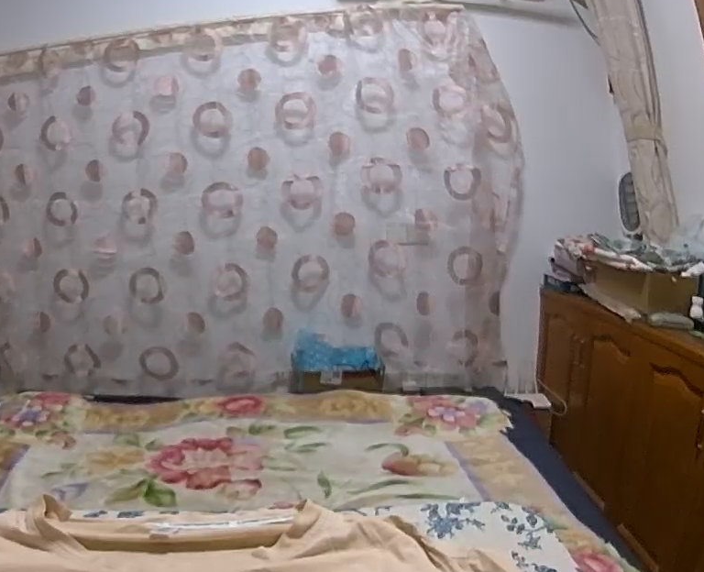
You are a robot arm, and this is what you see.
Is it the surface at (436, 335) or the surface at (162, 444) that's farther from the camera? Tell me briefly.

The surface at (436, 335).

Estimate depth: the surface at (431, 324). Tell me briefly.

That's 2.22m.

Is it more than 1.9m from the camera to the surface at (648, 477)?

No

So which is further, the surface at (325, 254) or the surface at (300, 398)? Tell me briefly.

That would be the surface at (325, 254).

I'm wondering how far the surface at (346, 426) is from the surface at (325, 254). Tell me briefly.

They're about 0.94m apart.

The surface at (346, 426) is how far from the camera? Tell me briefly.

The camera is 1.39m from the surface at (346, 426).

